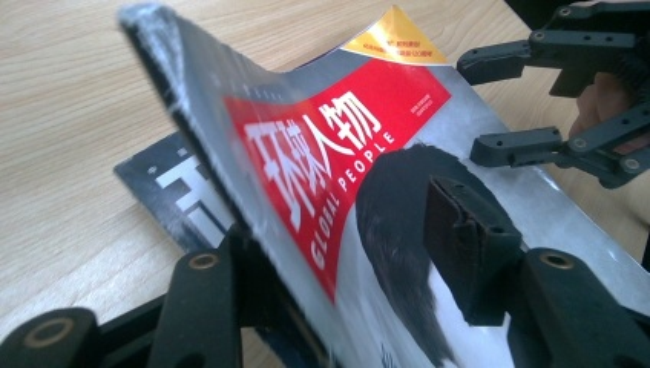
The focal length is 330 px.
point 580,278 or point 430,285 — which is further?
point 430,285

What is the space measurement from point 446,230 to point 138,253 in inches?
5.07

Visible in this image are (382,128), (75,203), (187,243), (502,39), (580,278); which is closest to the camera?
(580,278)

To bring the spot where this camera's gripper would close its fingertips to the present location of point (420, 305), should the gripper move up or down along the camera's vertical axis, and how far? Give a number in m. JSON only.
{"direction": "down", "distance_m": 0.047}

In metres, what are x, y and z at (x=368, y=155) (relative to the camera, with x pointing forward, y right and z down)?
(0.164, 0.022, -0.014)

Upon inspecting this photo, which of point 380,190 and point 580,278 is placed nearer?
point 580,278

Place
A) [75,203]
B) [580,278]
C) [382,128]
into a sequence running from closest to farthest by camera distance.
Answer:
[580,278] < [75,203] < [382,128]

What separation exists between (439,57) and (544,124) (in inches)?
6.79

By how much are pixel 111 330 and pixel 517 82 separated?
365 millimetres

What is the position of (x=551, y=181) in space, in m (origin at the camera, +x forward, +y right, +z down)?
(0.200, 0.138, -0.001)

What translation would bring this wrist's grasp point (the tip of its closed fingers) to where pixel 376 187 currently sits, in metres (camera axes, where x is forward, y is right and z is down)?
(0.046, 0.014, -0.005)

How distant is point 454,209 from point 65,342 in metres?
0.08

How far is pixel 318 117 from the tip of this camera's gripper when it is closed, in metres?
0.06

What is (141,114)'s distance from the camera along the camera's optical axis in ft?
0.55

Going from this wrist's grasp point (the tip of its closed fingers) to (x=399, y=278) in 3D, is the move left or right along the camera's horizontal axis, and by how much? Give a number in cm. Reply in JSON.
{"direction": "right", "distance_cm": 2.2}

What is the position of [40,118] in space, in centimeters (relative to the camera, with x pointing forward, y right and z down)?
(15.0, -12.9, -2.9)

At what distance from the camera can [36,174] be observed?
0.14 meters

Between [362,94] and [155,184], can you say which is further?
[362,94]

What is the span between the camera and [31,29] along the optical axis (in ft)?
0.53

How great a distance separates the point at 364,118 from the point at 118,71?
0.13m

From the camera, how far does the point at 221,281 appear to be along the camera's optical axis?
0.06m

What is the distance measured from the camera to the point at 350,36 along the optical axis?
0.25 metres

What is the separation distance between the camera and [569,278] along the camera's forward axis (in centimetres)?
6.0

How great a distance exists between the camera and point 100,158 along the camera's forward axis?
0.15m

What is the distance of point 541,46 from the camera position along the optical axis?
0.612 feet

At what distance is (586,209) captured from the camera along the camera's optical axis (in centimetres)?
28.2

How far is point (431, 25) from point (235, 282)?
308 millimetres
